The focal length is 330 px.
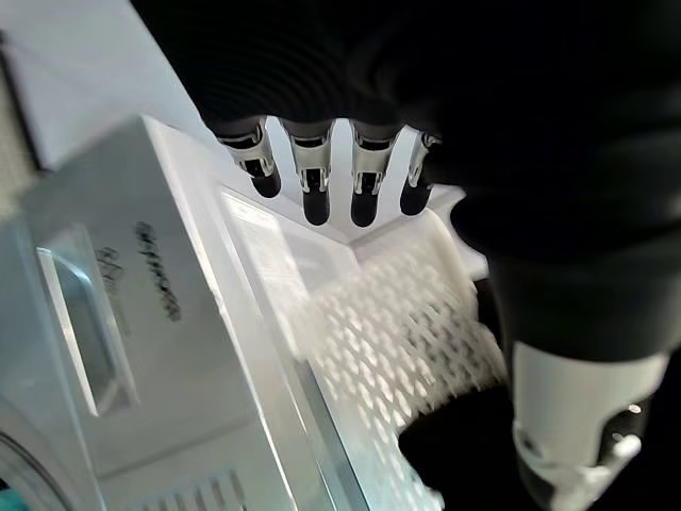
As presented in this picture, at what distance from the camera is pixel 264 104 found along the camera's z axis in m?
0.075

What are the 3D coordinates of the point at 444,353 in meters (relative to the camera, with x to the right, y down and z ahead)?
(0.066, 0.054, 0.227)

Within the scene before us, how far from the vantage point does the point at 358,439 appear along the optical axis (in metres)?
0.245

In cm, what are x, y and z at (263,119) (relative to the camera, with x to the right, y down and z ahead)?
(-2.9, -5.3, 11.4)

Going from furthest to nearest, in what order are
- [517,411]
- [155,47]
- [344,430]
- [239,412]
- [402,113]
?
[155,47]
[344,430]
[239,412]
[517,411]
[402,113]

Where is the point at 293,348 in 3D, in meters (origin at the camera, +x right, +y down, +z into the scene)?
(-0.042, 0.057, 0.254)

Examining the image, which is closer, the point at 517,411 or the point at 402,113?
the point at 402,113

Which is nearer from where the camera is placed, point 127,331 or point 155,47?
point 127,331

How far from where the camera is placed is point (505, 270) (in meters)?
0.064

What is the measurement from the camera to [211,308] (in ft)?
0.652

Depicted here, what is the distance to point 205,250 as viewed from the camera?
21.1 cm

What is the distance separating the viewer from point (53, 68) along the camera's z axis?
769 millimetres

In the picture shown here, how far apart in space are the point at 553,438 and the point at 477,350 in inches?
5.86

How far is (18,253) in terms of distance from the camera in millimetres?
229

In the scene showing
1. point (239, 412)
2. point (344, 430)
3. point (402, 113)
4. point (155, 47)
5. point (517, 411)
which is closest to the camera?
point (402, 113)

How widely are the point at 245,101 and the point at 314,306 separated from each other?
19.0 centimetres

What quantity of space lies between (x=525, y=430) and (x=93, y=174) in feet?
0.883

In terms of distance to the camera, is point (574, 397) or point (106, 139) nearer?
point (574, 397)

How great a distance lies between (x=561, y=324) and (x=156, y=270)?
8.35 inches

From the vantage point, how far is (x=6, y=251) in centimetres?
23.1

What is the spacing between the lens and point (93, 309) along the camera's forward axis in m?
0.214

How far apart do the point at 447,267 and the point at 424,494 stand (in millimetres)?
161

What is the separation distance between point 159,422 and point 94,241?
0.122 m
